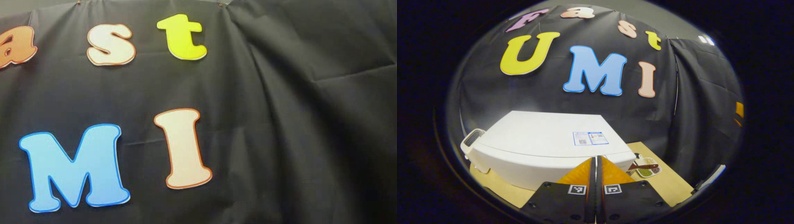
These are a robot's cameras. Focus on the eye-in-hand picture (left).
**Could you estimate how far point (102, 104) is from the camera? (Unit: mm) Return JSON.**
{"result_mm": 696}

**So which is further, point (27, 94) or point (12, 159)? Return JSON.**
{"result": "point (27, 94)"}

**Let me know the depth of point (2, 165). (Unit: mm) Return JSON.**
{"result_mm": 483}

